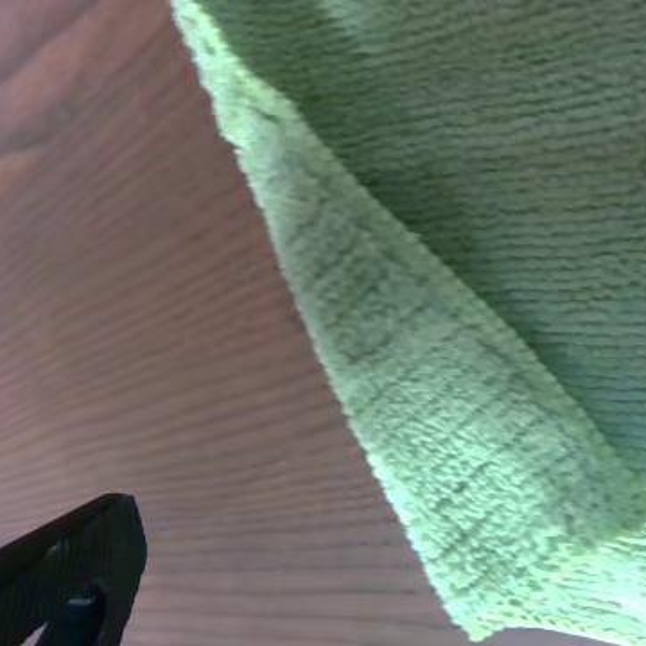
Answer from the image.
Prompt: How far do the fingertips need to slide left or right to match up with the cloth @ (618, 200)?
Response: 3.5 cm to the right.

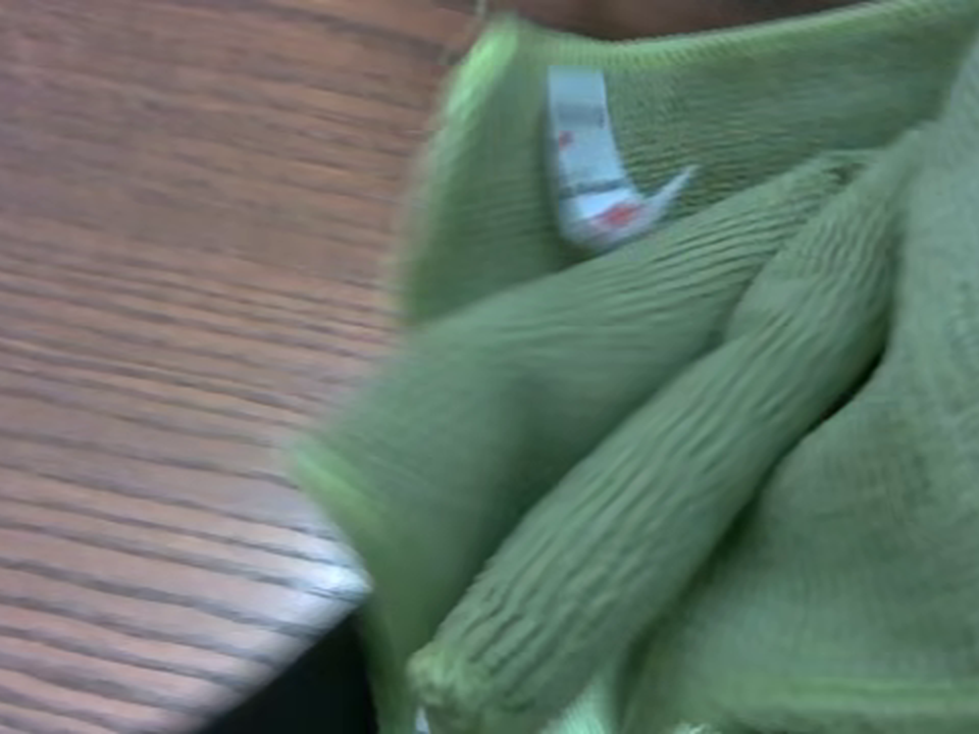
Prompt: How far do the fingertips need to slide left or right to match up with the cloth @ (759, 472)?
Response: 2.6 cm to the right.

